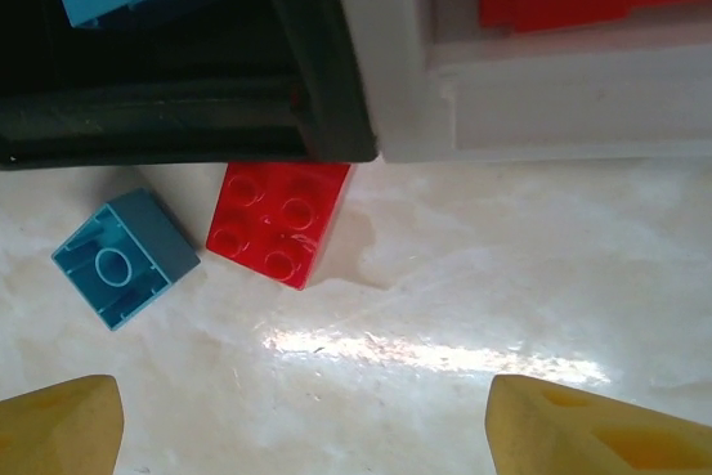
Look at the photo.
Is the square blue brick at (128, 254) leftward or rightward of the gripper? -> left
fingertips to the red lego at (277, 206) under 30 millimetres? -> no
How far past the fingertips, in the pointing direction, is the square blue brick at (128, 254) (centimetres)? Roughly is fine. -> 7 centimetres
